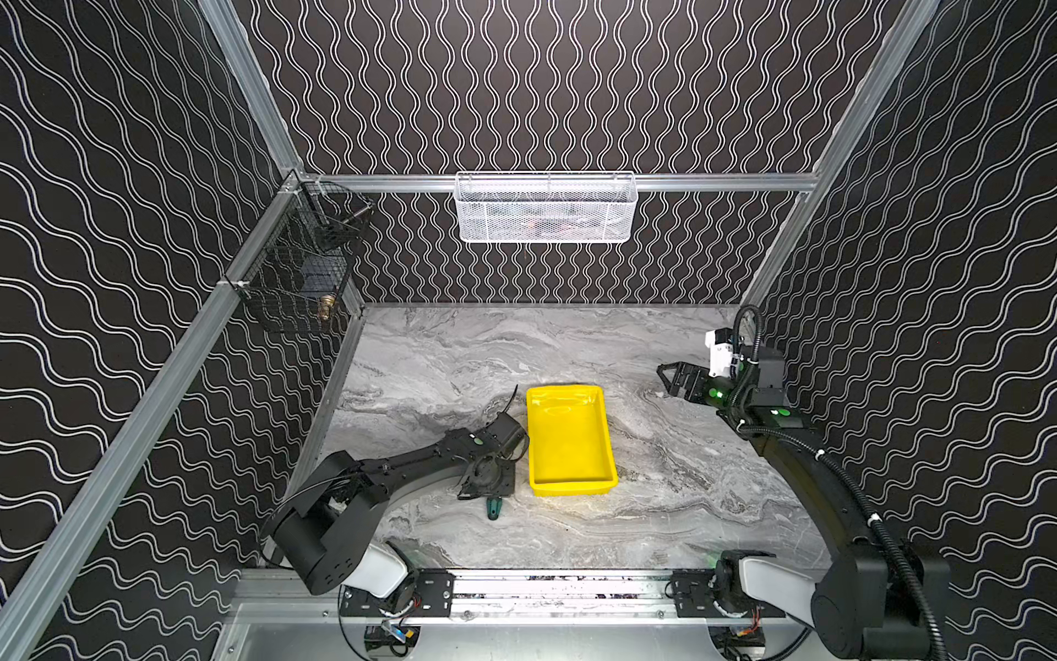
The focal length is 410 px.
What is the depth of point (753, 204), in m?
1.011
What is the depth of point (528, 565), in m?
0.797
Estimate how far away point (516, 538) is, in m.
0.826
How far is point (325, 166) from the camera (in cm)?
94.1
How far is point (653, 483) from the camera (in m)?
0.897
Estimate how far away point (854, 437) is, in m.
0.849
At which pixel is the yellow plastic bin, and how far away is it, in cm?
(570, 443), 93.5 cm
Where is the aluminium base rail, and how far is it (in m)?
(477, 596), 0.767 m
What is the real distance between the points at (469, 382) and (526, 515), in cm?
36.4
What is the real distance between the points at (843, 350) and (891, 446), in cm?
21.1
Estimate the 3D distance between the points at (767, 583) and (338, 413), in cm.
92.9
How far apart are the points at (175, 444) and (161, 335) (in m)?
0.168
